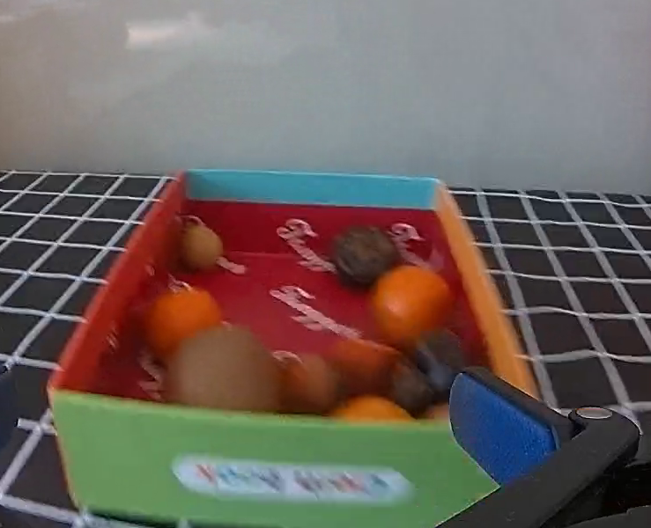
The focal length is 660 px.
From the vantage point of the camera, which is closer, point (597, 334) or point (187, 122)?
point (597, 334)

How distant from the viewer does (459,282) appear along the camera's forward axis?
337 millimetres

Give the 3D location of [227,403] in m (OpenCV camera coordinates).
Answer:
(-0.035, 0.052, 0.240)

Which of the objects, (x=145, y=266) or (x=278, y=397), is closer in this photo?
(x=278, y=397)

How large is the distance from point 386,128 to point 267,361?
14.61 inches

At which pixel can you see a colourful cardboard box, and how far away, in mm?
(282, 472), 210 mm

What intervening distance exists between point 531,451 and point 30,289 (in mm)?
348

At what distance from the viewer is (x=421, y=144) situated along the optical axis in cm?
59.0

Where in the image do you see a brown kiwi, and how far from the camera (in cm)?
(225, 370), 24.8 cm

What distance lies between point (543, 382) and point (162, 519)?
0.643 ft

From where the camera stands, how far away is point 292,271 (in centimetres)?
41.2

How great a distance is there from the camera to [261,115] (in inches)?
23.19

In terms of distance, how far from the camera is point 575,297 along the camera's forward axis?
0.396 m

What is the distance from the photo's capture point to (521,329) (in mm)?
364

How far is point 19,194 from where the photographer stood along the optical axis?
1.705 ft

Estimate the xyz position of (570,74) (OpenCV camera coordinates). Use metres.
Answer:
(0.226, -0.166, 0.552)

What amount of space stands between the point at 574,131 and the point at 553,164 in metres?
0.037

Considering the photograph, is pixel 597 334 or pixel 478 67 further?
pixel 478 67

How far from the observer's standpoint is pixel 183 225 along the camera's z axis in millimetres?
407
